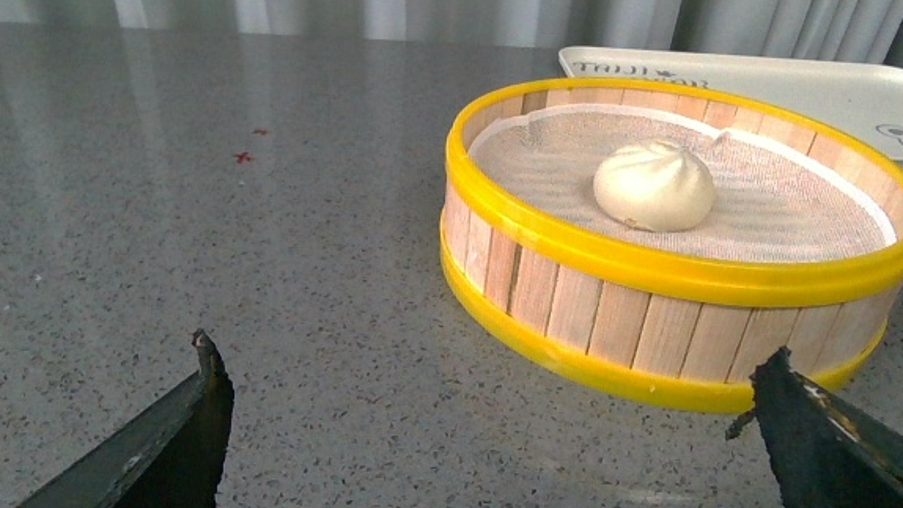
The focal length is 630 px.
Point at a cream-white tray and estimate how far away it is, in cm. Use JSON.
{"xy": [881, 104], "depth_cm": 61.3}
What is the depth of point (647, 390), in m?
0.24
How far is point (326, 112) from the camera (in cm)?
51.8
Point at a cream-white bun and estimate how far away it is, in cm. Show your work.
Position in the image: (655, 186)
Edge pixels: (593, 191), (713, 181)
Apparent span = sqrt((713 - 593)**2 + (191 - 181)**2) = 120 px
True span ~ 5.8 cm
Distance = focal length * true span / apparent span = 630 * 5.8 / 120 = 30.4 cm
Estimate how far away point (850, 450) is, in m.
0.08
